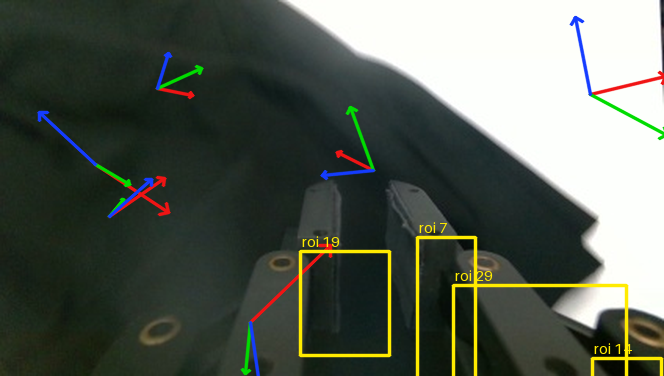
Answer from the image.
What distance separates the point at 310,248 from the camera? Approx. 7.6 centimetres
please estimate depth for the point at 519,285 Approx. 6.0 centimetres
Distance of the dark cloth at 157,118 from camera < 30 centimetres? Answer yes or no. Yes
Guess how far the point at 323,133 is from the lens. Approx. 16.5 centimetres
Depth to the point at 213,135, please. Approx. 17.0 centimetres
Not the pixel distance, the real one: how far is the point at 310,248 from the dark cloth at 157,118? Approx. 13.5 centimetres
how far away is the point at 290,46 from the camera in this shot Approx. 17.3 centimetres
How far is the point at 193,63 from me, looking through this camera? Approx. 17.2 centimetres
